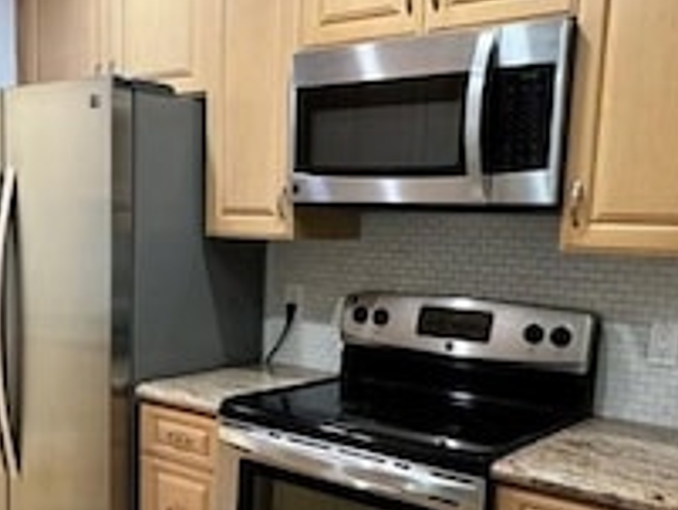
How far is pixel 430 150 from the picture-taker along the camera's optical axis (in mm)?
2268

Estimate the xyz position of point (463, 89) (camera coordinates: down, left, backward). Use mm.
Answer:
(-371, -274, -2217)

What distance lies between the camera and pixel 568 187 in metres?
2.13

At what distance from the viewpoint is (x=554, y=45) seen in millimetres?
2098

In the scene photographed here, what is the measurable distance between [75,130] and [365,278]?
37.5 inches

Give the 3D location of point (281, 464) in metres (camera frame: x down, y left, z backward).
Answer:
(0.51, 0.15, -2.15)

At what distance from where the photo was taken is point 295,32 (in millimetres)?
2521

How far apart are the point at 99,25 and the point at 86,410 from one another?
1251 mm

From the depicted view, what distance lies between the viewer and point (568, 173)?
213 cm

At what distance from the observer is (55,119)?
2584 mm

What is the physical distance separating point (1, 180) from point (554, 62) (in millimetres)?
1619

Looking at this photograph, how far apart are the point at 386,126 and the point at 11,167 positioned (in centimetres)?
115

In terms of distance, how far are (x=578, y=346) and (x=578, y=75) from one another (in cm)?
66

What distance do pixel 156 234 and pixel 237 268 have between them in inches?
14.8

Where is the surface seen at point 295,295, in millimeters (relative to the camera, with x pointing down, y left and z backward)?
(141, 157, -2936)

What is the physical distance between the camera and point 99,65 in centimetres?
296

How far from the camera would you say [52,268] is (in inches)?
103

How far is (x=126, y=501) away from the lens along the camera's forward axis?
2.56 m
